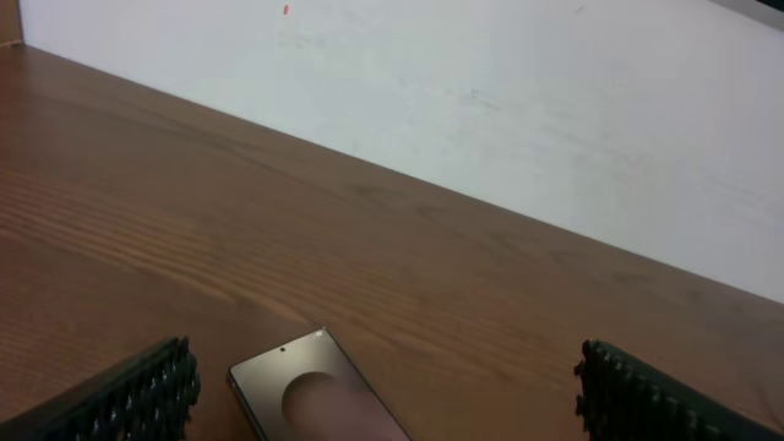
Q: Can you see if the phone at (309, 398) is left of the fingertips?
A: yes
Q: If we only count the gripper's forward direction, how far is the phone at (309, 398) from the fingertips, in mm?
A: 108 millimeters
